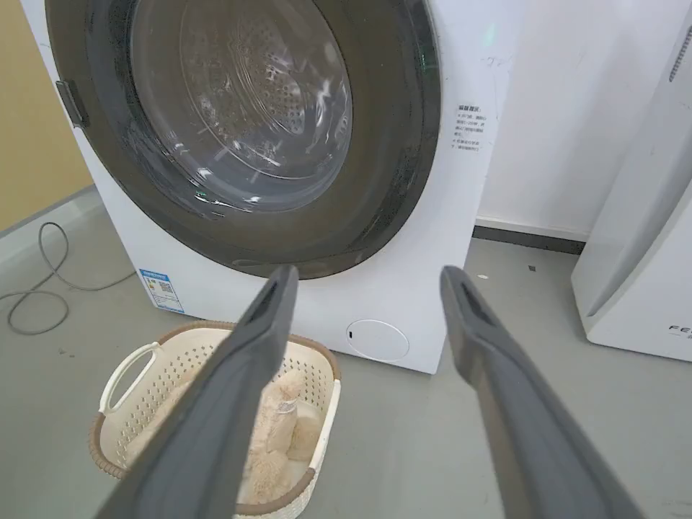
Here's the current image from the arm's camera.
Depth comparison of the surface at (326, 369) and the surface at (301, 101): the farther is the surface at (326, 369).
Going straight from the surface at (301, 101) to the surface at (383, 358) covers 45.1 centimetres.
The direct distance between the surface at (18, 107) and the surface at (393, 429) works out to 121.2 centimetres.
In this image, the depth of the surface at (18, 107) is roughly 92.7 centimetres.
Looking through the camera, the surface at (651, 41) is about 63.5 centimetres away.
The camera sees the surface at (393, 429) at a depth of 59.4 centimetres.
